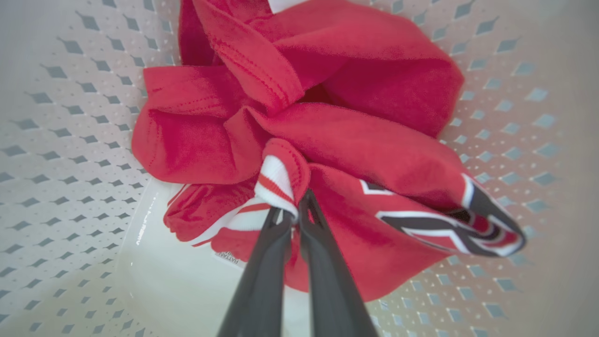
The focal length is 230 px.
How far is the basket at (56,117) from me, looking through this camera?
110 millimeters

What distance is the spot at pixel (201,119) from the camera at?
159 millimeters

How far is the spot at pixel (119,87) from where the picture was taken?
133 millimeters

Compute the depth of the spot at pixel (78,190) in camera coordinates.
141 millimeters

